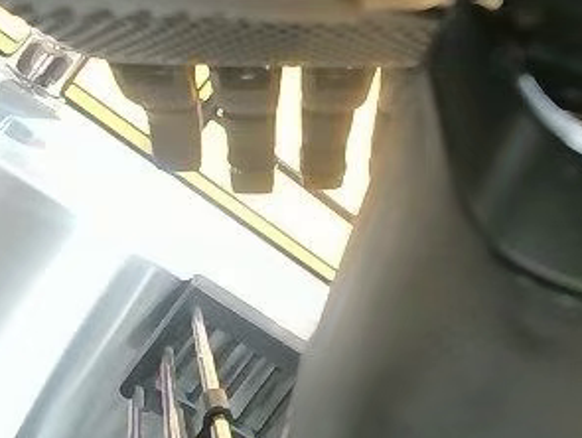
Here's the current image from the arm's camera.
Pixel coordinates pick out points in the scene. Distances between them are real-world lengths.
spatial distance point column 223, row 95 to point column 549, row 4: 8.2 cm
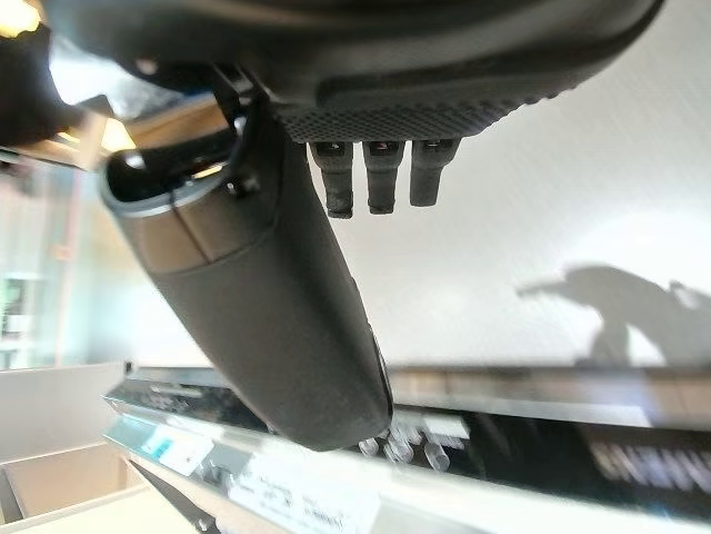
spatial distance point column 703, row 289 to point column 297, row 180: 17.5 cm
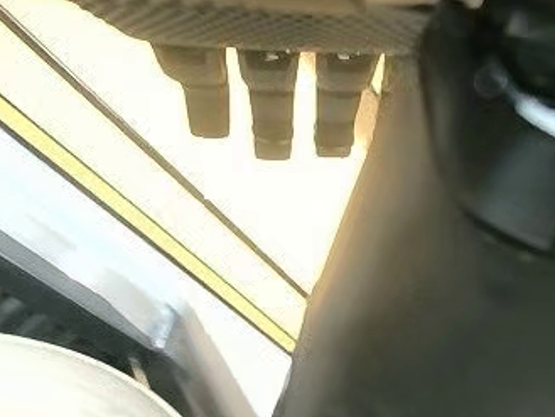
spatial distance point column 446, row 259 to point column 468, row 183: 1.0 cm
